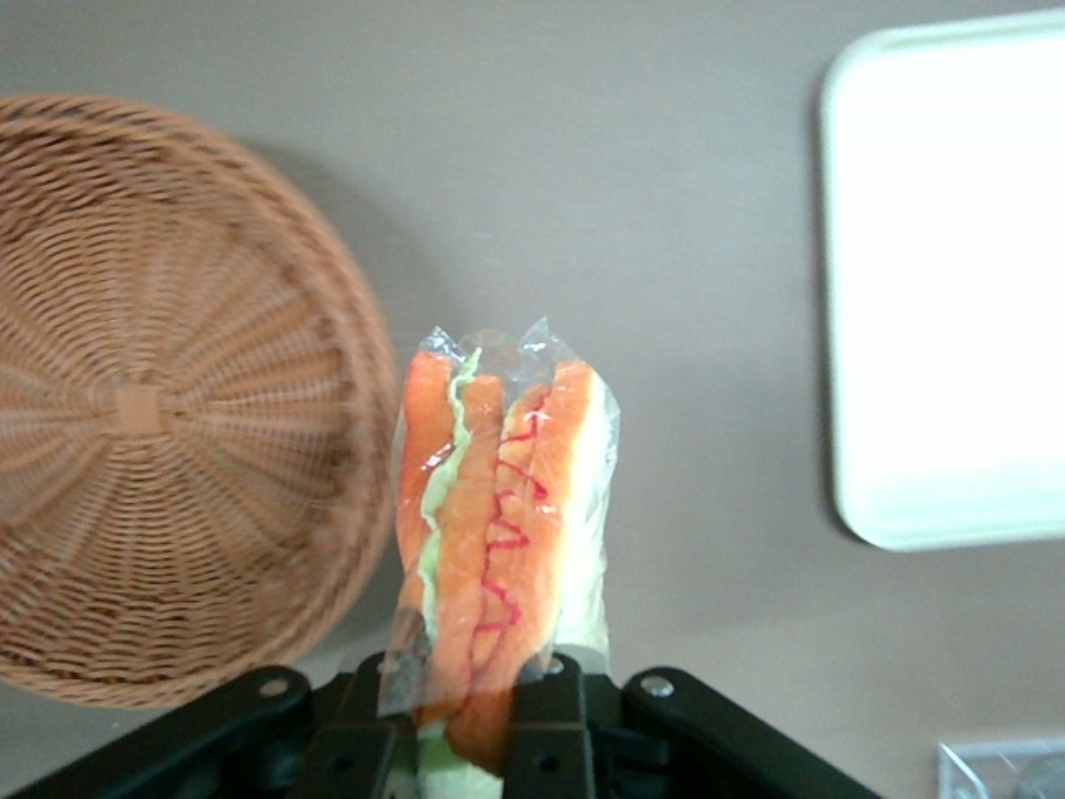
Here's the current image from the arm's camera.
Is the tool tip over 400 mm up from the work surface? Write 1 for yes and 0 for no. 0
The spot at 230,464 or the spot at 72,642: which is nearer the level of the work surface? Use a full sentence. Of the spot at 230,464 and the spot at 72,642, the spot at 230,464 is lower.
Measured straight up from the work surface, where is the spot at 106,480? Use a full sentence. Measured up from the work surface, the spot at 106,480 is at 16 mm.
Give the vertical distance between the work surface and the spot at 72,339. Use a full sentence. Relative to the work surface, the height of the spot at 72,339 is 16 mm.
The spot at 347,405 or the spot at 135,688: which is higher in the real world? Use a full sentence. Of the spot at 347,405 and the spot at 135,688, the spot at 135,688 is higher.
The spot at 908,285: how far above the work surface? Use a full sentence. Measured up from the work surface, the spot at 908,285 is at 0 mm.
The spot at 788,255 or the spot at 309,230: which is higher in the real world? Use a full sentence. Of the spot at 788,255 and the spot at 309,230, the spot at 309,230 is higher.
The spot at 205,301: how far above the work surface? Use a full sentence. The spot at 205,301 is 17 mm above the work surface.
